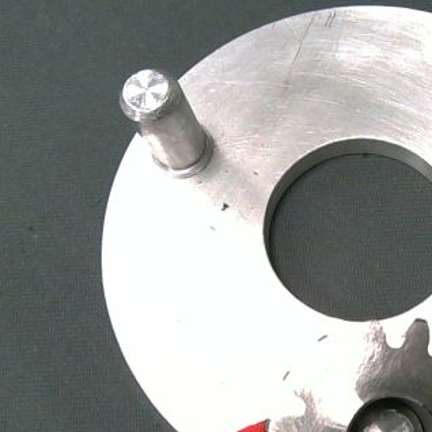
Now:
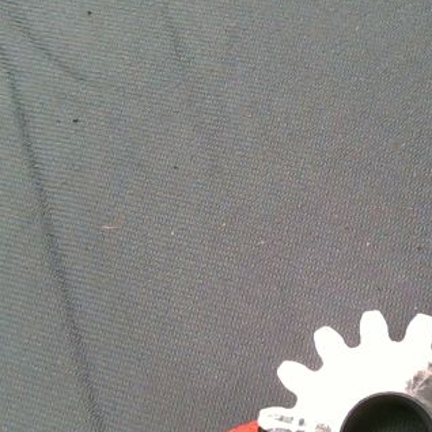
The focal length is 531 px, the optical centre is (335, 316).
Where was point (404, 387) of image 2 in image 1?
moved
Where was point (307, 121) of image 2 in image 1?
out of view
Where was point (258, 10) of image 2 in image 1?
out of view
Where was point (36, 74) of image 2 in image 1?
out of view
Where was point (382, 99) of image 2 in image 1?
out of view
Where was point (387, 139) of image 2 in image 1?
out of view
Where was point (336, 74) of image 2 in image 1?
out of view
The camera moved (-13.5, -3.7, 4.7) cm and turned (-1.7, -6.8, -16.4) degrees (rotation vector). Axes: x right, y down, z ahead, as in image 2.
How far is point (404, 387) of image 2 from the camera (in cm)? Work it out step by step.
In image 1: it moved, so can't triangulate
Estimated depth ≈ 8.2 cm
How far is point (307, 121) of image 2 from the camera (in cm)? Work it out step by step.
In image 1: out of view, so can't triangulate
Estimated depth ≈ 11.9 cm
